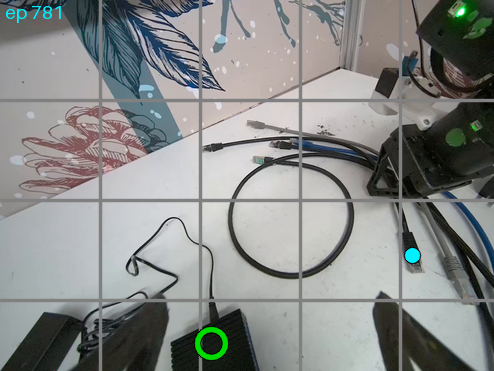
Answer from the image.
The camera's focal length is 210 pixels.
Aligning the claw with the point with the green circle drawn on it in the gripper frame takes 48 millimeters left and 111 millimeters down.
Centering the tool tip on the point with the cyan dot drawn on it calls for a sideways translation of 159 millimeters right.
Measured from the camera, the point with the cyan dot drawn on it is 228 millimeters away.
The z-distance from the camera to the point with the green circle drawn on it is 182 millimeters.
